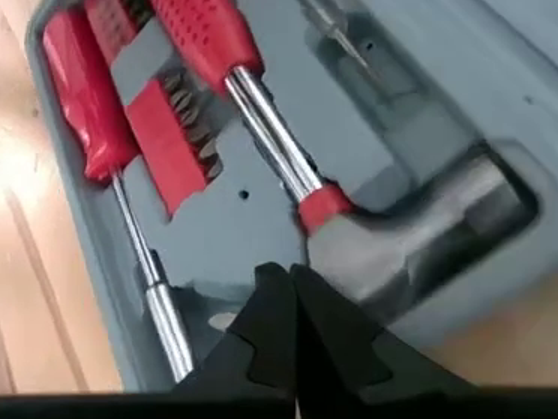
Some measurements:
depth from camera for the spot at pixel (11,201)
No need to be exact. Estimated at 0.25 m.
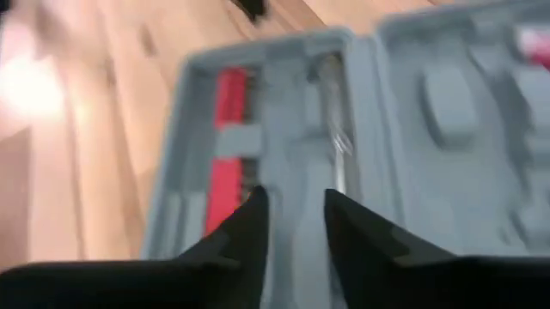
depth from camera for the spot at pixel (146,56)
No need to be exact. Estimated at 0.26 m.
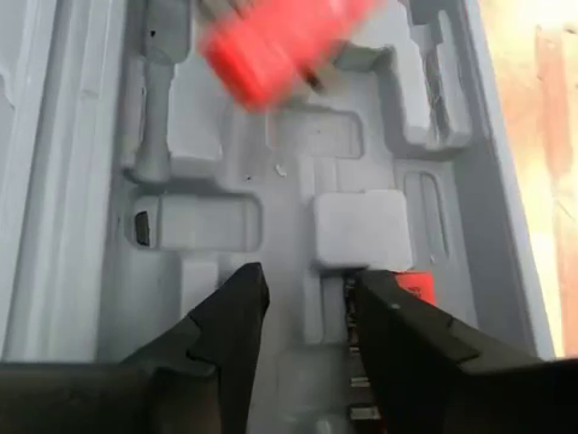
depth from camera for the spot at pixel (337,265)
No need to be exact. Estimated at 0.10 m.
